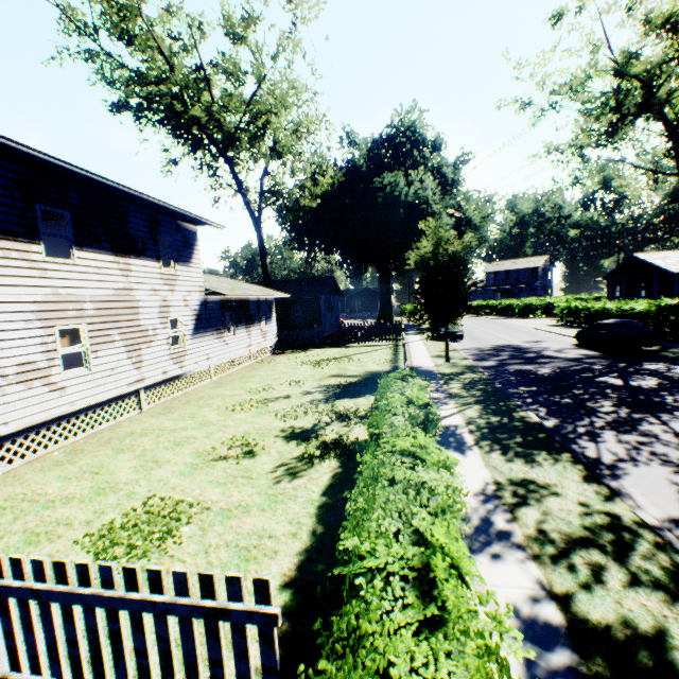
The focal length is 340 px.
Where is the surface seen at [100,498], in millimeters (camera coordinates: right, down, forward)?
(-5062, 3356, 7184)

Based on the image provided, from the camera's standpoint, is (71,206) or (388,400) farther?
(71,206)

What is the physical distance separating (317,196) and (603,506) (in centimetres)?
3699

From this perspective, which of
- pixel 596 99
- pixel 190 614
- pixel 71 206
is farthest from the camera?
pixel 596 99

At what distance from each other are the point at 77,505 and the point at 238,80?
27143 millimetres

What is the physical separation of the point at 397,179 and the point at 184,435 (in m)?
35.0

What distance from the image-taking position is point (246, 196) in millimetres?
30156

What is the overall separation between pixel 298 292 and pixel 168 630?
1271 inches

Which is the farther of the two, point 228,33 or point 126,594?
point 228,33

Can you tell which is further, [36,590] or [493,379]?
[493,379]

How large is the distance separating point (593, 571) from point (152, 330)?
14.9 meters

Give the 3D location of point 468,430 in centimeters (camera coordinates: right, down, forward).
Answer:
(350, 246, 922)

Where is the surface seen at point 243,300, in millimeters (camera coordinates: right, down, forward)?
(-6275, -2531, 22188)

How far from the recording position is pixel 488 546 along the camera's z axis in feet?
16.3

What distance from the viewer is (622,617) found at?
3770mm

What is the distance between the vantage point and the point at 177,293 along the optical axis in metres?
15.6

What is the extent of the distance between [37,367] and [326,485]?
878 centimetres

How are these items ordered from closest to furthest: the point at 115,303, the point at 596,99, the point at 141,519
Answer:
the point at 141,519, the point at 115,303, the point at 596,99

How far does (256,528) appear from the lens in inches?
231

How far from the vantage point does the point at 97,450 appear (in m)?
9.78

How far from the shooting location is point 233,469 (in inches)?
318

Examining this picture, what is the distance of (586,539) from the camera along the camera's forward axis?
16.3 ft

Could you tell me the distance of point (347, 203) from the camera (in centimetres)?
3978
